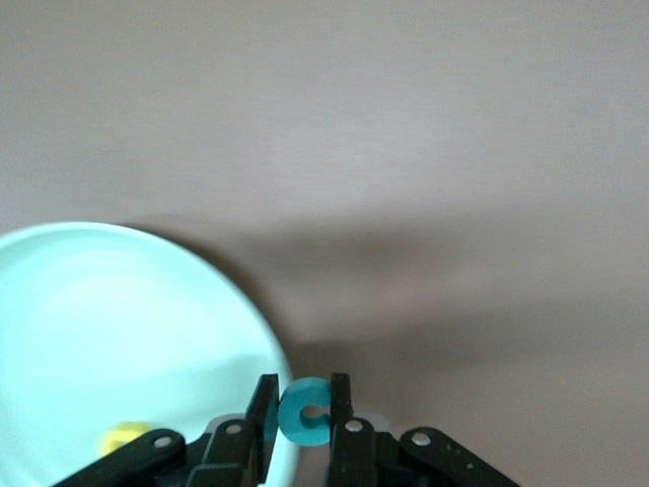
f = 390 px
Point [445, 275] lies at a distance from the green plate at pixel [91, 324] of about 187 mm.
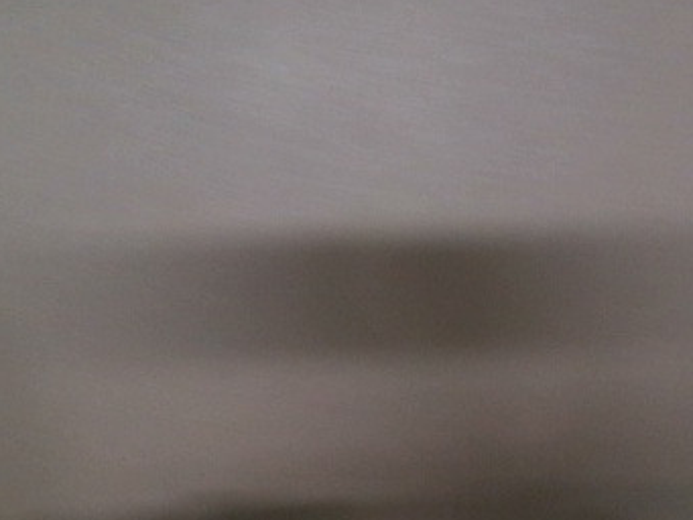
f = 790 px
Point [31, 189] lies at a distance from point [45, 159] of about 8 mm.
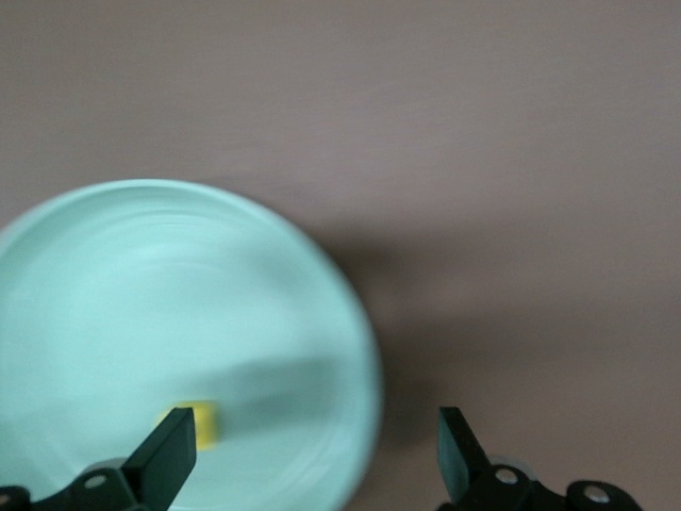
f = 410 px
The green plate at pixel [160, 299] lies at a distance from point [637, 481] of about 267 mm.
